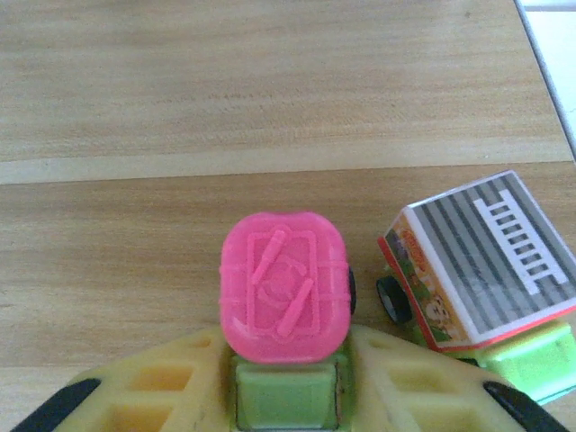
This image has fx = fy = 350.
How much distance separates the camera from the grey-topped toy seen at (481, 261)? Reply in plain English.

It's roughly 6.7 cm from the lens.

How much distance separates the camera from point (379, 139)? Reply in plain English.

It's roughly 12.2 cm from the lens.

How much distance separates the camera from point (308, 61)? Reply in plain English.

It's roughly 13.8 cm from the lens.

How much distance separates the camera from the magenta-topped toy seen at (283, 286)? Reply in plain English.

It's roughly 6.7 cm from the lens.

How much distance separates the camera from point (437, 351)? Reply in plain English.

It's roughly 7.8 cm from the lens.

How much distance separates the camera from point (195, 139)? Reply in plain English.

It's roughly 12.7 cm from the lens.

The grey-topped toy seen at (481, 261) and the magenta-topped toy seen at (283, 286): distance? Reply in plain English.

3.8 cm or so.

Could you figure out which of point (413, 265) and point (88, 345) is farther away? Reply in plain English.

It would be point (88, 345).

